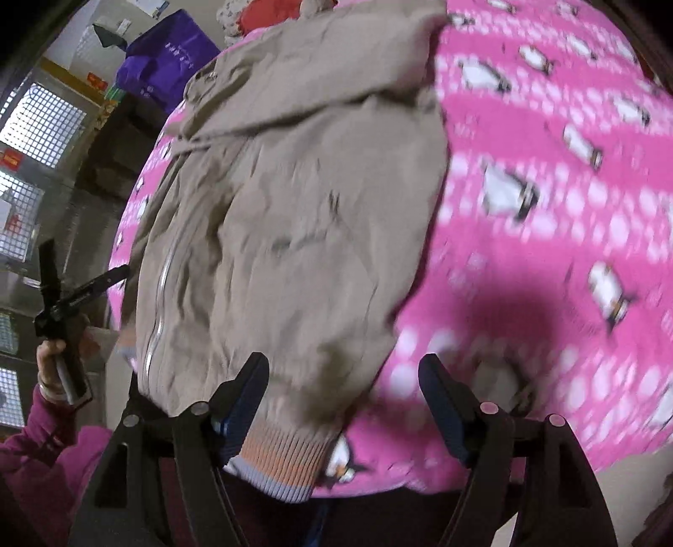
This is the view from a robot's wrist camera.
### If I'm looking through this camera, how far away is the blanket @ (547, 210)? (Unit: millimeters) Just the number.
134

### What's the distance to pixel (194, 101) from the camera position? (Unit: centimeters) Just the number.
32

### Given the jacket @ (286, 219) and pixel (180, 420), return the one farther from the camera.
jacket @ (286, 219)

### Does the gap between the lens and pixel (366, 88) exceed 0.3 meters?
no

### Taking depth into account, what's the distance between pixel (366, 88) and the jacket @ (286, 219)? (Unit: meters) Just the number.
0.13

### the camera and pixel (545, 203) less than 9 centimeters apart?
no

